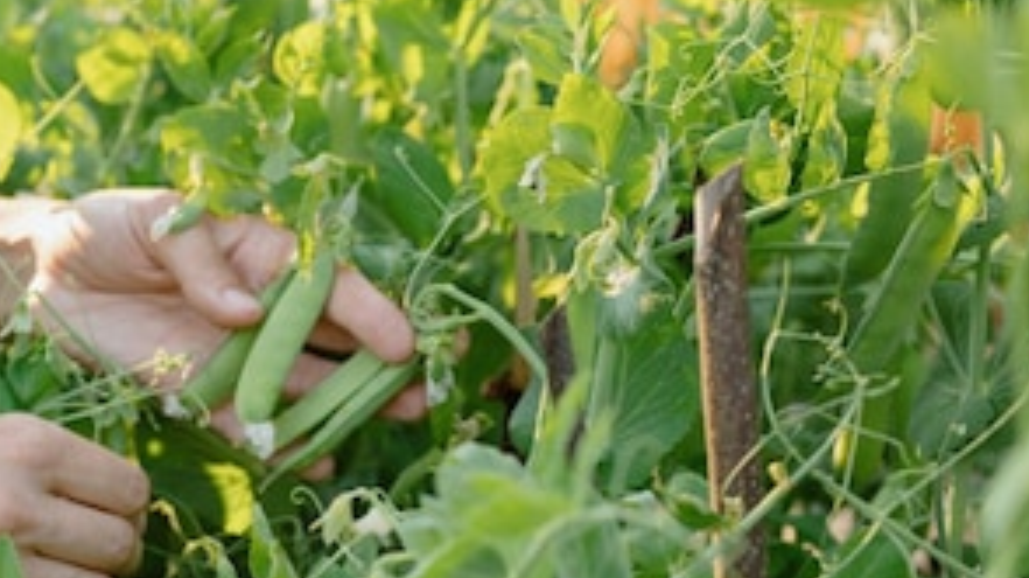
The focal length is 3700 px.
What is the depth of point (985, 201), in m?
1.173
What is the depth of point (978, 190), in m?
1.165
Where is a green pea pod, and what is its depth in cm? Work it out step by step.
Location: (901, 317)
Edge pixels: (855, 478), (946, 162)
Size in the image = √((946 - 855)² + (478 - 162)²) = 329 px
Actual size ≈ 10.5 cm
Depth = focal length · actual size / size in the image = 3700 · 10.5 / 329 = 118.1 cm
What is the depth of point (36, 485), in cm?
125.1
